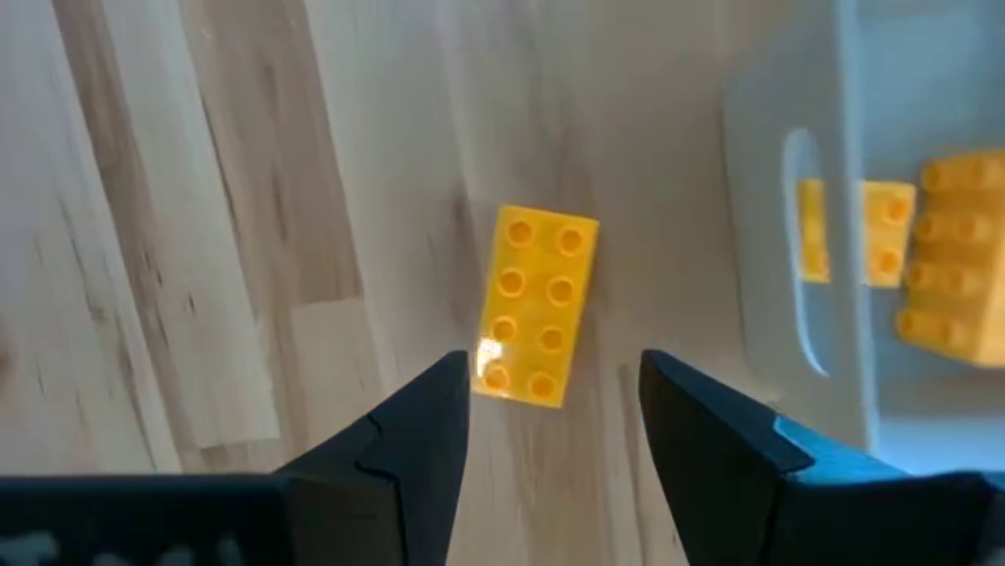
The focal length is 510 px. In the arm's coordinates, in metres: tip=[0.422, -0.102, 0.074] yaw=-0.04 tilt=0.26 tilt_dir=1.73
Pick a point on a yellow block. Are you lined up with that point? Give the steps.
Yellow block: pixel (536, 307)
Where the gripper would land: (554, 323)
Gap right in the image ≈ -0.006 m
Gap up in the image ≈ 0.005 m
Image right, in the arm's axes = (cos(yaw), sin(yaw)) = (cos(-0.04), sin(-0.04)) = (0.999, -0.040)
Image up, in the arm's axes = (-sin(yaw), cos(yaw)) = (0.040, 0.999)
Move = gap right × image right + gap up × image up = -0.006 × (0.999, -0.040) + 0.005 × (0.040, 0.999) = (-0.006, 0.005) m
New position = tip + move = (0.422, -0.102) + (-0.006, 0.005) = (0.416, -0.097) m
Length of the move = √((-0.006)² + 0.005²) = 0.008 m
Lined up (within 0.02 m)? 0.008 < 0.02, so yes
